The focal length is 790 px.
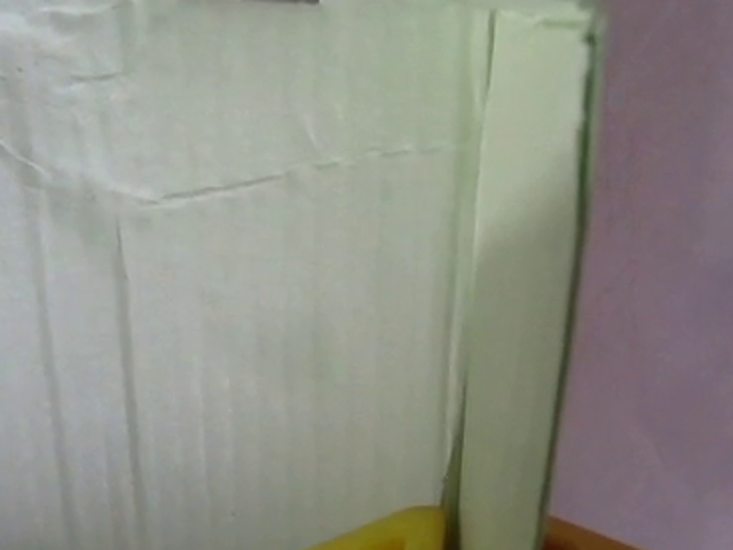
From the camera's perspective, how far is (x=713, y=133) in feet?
0.565

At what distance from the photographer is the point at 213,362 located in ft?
0.462

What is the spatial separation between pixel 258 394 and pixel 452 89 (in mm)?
65

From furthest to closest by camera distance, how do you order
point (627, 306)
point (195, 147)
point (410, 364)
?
point (627, 306), point (410, 364), point (195, 147)

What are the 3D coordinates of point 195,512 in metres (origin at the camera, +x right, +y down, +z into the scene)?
(-0.031, 0.043, 0.149)

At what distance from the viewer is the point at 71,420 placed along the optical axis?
0.135 meters

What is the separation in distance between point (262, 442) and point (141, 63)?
0.229 ft

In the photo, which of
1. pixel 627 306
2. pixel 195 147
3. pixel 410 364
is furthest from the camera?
pixel 627 306

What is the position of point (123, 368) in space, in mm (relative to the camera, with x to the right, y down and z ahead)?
(-40, 15, 136)

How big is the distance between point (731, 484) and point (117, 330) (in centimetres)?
18.0

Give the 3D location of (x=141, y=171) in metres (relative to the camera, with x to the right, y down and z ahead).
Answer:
(-0.034, -0.016, 0.125)

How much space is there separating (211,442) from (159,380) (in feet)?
0.052

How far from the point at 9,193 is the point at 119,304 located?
0.078 ft

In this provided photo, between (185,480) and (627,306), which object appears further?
(627,306)

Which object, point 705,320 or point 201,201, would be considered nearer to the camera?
point 201,201

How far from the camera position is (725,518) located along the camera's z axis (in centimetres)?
22.7

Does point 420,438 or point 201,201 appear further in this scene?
point 420,438

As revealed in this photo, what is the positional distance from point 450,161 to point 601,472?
10.0 cm

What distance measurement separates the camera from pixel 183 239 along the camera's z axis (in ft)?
0.431

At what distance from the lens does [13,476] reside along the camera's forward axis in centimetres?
13.5

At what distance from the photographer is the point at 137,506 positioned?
14.5 cm

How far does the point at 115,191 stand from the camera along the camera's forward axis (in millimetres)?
125

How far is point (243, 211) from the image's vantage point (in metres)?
0.133
